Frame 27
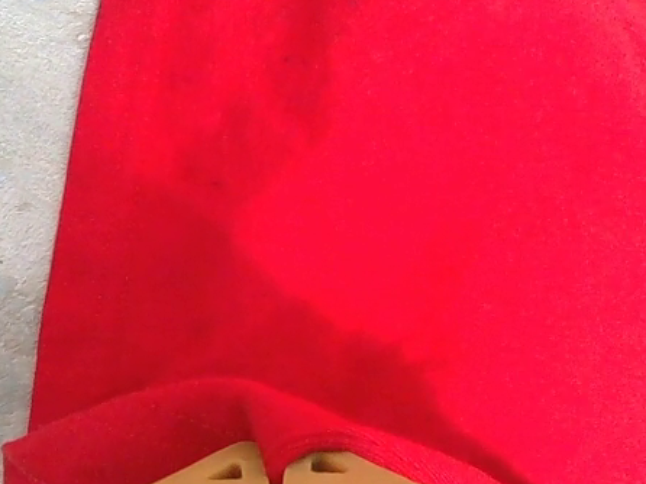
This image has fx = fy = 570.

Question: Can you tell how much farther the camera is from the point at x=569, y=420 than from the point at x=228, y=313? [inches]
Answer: 1.5 inches behind.

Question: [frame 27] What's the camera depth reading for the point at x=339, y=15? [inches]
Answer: Maybe 6.8 inches.

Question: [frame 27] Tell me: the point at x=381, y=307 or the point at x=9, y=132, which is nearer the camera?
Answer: Looks like the point at x=9, y=132.

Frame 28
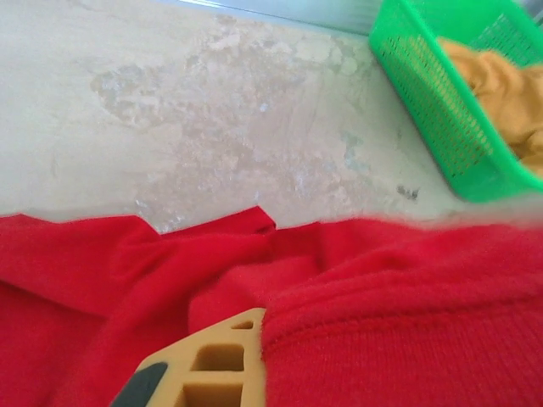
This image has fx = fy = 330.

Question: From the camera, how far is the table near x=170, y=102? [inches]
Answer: It's 13.5 inches away.

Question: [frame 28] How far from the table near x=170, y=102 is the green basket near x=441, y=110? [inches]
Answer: roughly 12.4 inches

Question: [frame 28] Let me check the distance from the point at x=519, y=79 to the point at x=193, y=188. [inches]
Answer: Just about 18.2 inches.

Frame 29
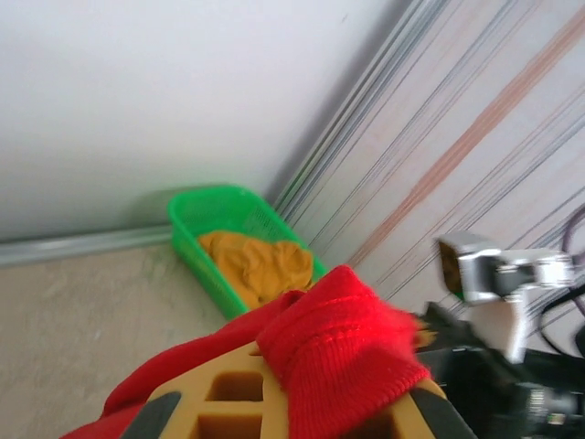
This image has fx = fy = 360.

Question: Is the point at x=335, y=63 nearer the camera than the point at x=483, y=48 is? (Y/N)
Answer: N.

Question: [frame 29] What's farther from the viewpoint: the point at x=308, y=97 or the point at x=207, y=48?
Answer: The point at x=308, y=97, by depth.

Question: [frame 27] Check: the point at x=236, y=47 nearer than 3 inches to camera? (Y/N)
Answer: N.

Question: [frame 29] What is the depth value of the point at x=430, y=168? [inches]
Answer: Looks like 29.3 inches.

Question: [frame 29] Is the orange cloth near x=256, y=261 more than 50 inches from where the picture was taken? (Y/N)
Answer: N.

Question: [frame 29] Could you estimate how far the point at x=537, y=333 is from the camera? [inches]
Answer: 25.1 inches.

